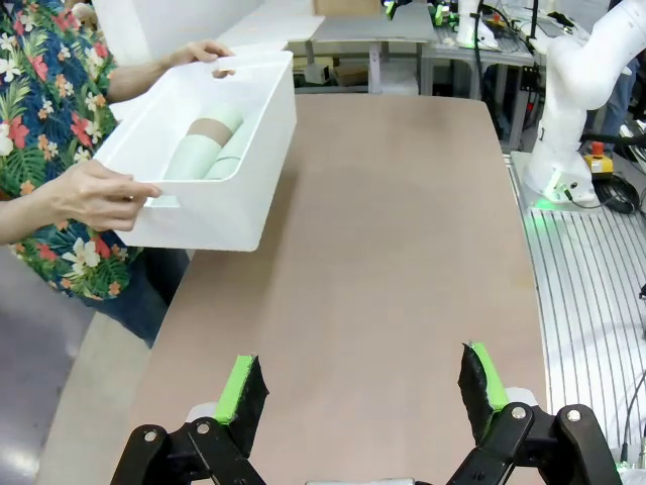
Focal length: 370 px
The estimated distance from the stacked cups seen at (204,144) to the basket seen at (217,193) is 18 cm.
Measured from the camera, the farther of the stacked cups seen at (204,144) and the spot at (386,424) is the stacked cups seen at (204,144).
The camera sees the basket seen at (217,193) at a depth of 41 cm.
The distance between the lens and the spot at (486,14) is 192 cm.
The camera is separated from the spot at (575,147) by 74 cm.
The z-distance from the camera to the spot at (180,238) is 48 cm.
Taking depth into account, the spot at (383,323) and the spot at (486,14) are 239 cm apart.
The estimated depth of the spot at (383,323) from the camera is 53 cm.
